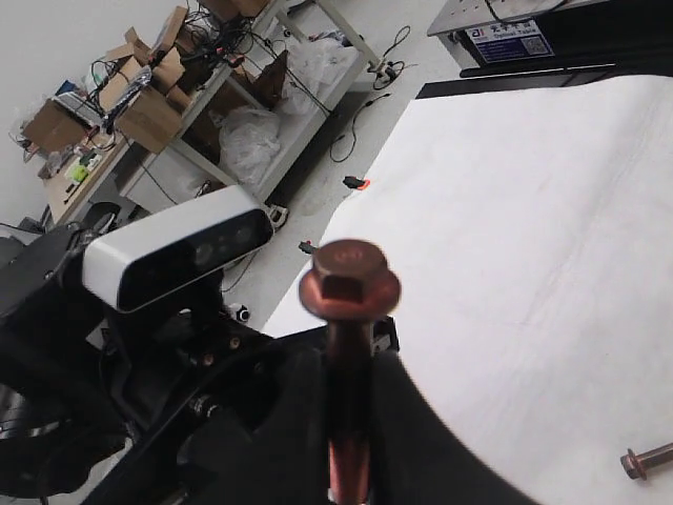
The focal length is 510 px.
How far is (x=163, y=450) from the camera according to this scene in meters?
0.17

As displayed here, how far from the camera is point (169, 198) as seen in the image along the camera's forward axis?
9.025 feet

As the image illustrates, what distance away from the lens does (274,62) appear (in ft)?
8.82

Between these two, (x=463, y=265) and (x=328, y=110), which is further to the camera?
(x=328, y=110)

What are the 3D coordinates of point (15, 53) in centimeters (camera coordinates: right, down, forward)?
(-197.7, -107.4, 315.0)

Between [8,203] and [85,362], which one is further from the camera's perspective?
[8,203]

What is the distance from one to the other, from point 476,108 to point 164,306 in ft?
1.95

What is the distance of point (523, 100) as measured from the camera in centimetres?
64.3

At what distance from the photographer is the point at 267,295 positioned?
226.2 centimetres

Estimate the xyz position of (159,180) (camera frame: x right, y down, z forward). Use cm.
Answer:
(-95.3, -26.3, 270.1)

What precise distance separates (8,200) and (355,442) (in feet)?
12.50

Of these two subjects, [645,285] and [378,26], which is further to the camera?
[378,26]

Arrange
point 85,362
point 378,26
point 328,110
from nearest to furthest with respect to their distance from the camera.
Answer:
point 85,362 < point 328,110 < point 378,26

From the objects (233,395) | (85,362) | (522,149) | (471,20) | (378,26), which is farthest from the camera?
(378,26)

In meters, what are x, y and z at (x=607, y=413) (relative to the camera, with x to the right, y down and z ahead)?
(0.194, 0.134, 0.384)

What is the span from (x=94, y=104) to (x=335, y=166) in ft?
4.13

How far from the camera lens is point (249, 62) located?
2.85 m

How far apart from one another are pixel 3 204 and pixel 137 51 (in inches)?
63.34

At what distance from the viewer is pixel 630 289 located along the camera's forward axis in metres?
0.42

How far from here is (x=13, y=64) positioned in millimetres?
3157

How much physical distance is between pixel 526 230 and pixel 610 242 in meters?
0.09

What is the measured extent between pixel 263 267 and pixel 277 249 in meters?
0.11

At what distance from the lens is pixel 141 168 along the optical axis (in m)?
2.57
